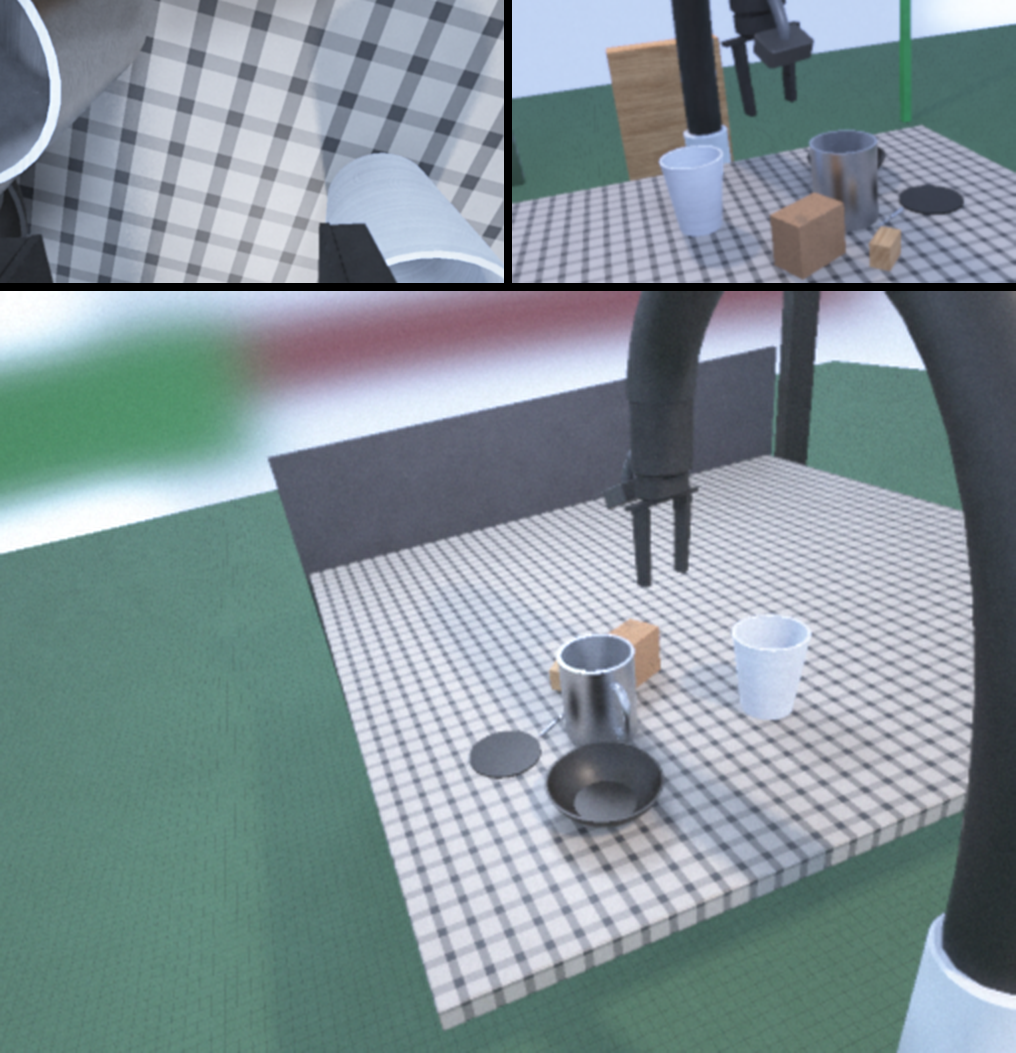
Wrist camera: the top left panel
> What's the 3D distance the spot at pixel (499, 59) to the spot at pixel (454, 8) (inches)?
1.5 in
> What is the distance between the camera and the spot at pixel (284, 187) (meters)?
0.295 m
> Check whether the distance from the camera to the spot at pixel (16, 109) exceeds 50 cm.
no
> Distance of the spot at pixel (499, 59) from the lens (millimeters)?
254 mm
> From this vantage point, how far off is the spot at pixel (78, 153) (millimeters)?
294 mm
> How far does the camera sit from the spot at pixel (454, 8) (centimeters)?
24.5 cm
